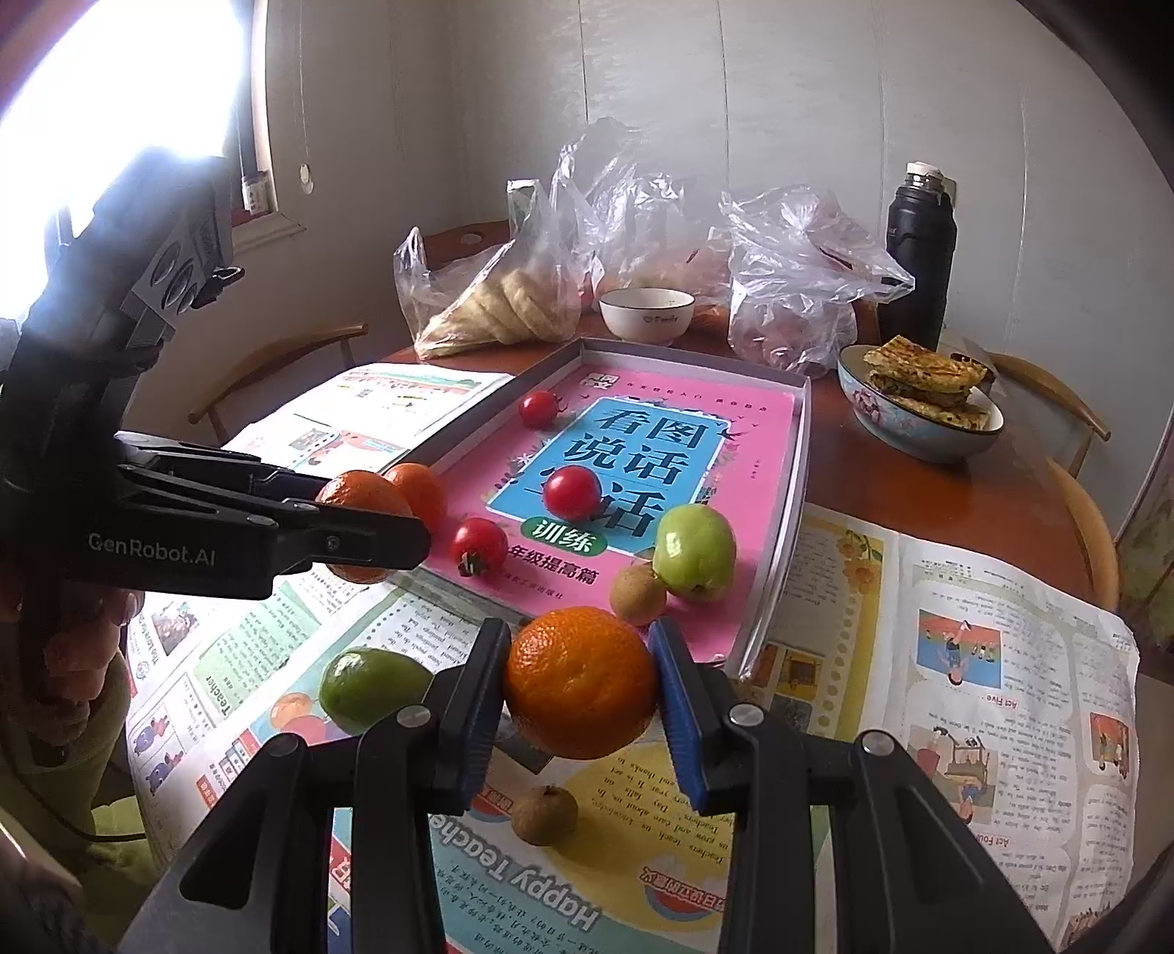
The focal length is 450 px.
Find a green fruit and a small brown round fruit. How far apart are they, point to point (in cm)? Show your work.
Green fruit: pixel (695, 555), depth ≈ 18.4 cm
Small brown round fruit: pixel (544, 816), depth ≈ 12.6 cm
Gap across the image ≈ 10.3 cm
Depth gap = 18.4 - 12.6 = 5.8 cm
Distance = √(gap across the image² + depth gap²) = √(10.3² + 5.8²) = 11.8 cm
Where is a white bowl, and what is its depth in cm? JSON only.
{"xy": [646, 316], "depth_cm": 45.3}
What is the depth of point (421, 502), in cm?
23.3
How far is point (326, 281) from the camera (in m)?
0.94
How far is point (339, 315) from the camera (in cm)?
100.8
